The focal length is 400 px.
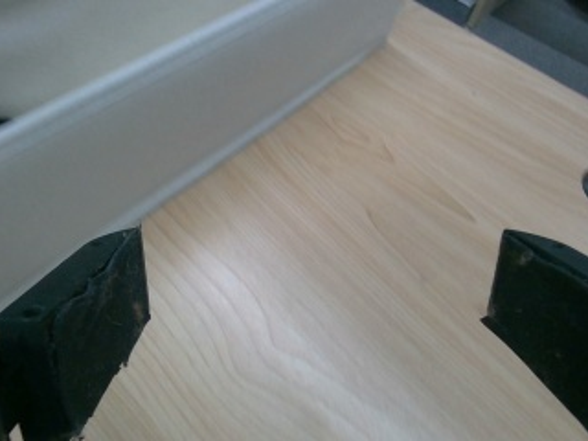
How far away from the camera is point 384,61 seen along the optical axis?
1.182 feet

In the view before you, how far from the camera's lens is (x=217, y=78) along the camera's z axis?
0.229 meters

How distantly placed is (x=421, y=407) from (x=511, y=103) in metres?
0.265

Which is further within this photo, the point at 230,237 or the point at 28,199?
the point at 230,237

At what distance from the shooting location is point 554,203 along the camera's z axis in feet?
0.967

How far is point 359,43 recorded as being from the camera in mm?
336

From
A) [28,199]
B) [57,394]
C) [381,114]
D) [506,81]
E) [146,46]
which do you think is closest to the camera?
[57,394]

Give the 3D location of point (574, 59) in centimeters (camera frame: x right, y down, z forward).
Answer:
(94.5, -54.4, 136.7)

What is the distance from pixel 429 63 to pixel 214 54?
0.751 feet

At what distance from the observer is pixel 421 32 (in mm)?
388

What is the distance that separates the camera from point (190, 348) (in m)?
0.222

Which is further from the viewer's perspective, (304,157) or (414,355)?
(304,157)

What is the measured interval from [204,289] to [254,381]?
6.1 cm

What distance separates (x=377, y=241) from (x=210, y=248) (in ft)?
0.359

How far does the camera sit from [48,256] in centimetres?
22.4

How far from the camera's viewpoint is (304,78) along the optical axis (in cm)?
30.5

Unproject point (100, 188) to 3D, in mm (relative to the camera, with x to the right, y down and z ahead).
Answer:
(-108, -18, 219)

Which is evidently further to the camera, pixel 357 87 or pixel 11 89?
pixel 357 87

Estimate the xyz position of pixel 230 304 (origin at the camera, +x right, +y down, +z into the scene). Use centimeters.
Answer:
(-3.8, 5.0, 23.6)

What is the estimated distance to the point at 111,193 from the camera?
0.230m

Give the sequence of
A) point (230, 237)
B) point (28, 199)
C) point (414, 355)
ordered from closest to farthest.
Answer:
point (28, 199) < point (414, 355) < point (230, 237)

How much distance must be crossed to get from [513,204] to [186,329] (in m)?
0.240
